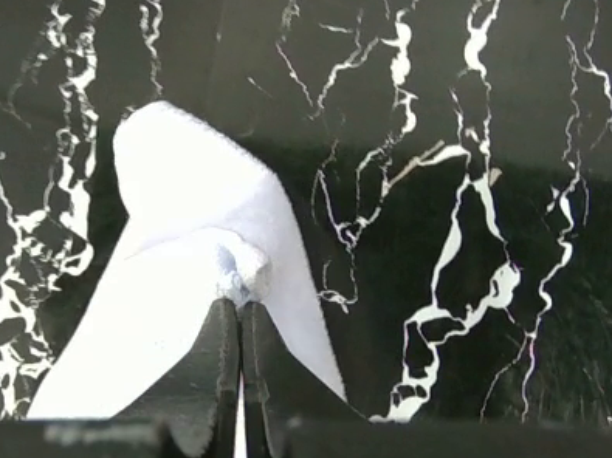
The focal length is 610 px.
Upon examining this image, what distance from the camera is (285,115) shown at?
303mm

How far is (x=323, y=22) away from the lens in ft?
0.987

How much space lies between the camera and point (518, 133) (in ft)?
0.920

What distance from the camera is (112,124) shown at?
0.322m

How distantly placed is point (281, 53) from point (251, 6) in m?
0.030

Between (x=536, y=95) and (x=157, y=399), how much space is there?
245mm

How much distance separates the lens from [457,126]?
0.286 metres

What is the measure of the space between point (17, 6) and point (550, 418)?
13.85 inches

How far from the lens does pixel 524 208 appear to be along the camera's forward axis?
27.8 centimetres

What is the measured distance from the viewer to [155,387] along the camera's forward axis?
0.090m

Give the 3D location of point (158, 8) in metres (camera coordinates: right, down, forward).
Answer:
(-0.079, -0.118, 0.320)

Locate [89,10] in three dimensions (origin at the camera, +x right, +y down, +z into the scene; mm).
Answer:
(-121, -122, 328)

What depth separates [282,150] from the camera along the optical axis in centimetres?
30.2

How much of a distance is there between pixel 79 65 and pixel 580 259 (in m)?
0.270

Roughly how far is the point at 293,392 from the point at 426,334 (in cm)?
20.4

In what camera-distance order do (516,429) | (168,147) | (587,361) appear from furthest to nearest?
(168,147), (587,361), (516,429)

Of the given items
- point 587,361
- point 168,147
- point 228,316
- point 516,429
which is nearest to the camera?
point 516,429

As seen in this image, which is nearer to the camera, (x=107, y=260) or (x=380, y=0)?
(x=380, y=0)

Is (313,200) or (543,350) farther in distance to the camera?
(313,200)

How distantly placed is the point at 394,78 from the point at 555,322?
13.2cm

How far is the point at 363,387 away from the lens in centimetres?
28.8

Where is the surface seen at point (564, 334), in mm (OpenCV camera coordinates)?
(111, 46, 272)

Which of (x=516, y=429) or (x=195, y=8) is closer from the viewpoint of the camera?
(x=516, y=429)
